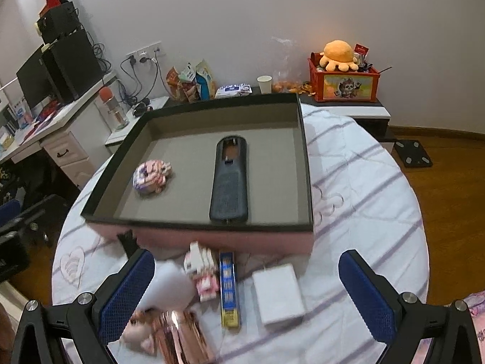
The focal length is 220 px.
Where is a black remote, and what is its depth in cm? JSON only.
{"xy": [229, 178], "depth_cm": 27.7}
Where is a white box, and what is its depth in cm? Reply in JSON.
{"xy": [277, 294], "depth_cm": 17.7}
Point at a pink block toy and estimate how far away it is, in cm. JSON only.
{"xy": [151, 177], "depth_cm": 29.1}
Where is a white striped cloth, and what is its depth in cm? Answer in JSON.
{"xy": [363, 194], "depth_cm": 24.3}
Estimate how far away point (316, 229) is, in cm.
22.9
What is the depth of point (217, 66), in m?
1.069
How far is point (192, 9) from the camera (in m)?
0.809
